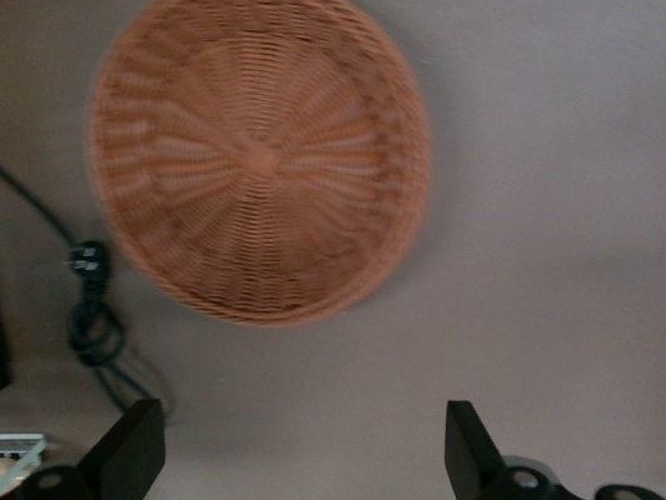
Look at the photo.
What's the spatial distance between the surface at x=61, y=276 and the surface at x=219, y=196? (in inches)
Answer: 8.3 in
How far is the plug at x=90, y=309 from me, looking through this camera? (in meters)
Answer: 0.520 m from the camera.
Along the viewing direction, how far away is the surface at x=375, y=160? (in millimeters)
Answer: That's 432 mm.
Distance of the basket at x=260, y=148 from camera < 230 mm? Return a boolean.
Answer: false
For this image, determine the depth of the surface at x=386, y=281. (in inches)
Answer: Approximately 18.9 in.
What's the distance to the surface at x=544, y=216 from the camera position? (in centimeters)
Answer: 44.1 cm or so.
